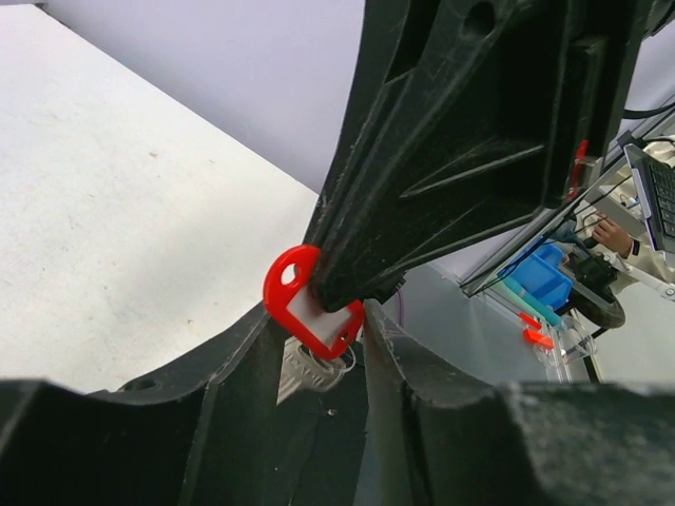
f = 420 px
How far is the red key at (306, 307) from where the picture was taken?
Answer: Around 4.5 inches.
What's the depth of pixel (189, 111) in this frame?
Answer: About 31.3 inches.
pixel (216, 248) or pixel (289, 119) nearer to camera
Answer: Pixel (216, 248) is nearer.
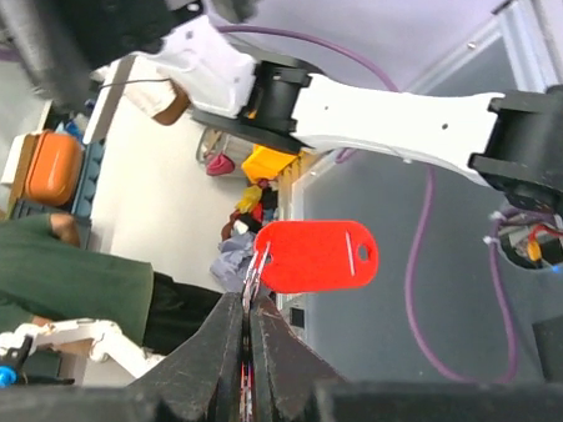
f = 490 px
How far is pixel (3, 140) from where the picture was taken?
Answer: Around 97.6 inches.
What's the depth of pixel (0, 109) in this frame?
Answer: About 99.8 inches.
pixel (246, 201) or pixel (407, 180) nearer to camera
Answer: Pixel (407, 180) is nearer.
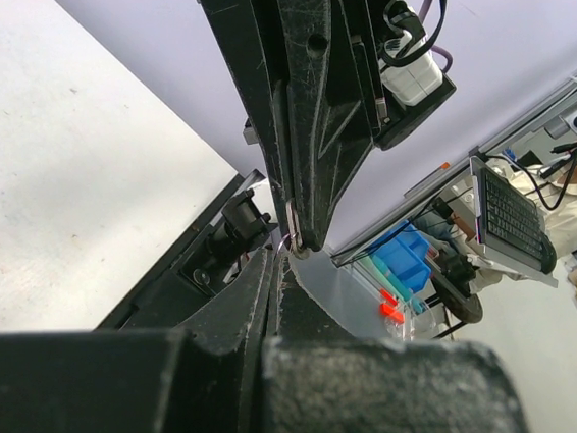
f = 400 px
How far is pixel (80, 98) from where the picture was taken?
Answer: Around 27.9 inches.
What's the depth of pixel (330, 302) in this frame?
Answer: About 34.3 inches.
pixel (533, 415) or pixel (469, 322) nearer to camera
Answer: Pixel (469, 322) is nearer.
